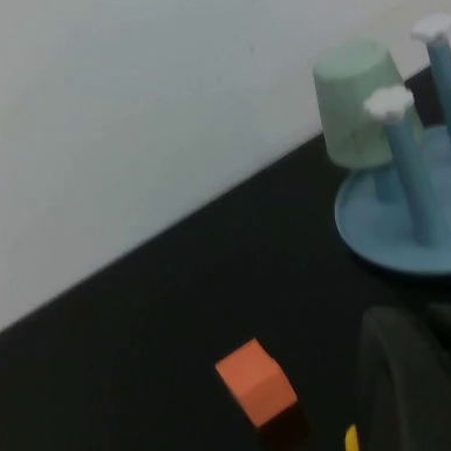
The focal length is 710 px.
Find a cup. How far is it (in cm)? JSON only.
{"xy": [356, 104], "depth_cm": 58.6}
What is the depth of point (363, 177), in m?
0.705
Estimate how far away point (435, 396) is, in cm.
8.5
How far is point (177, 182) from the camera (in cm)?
79.5
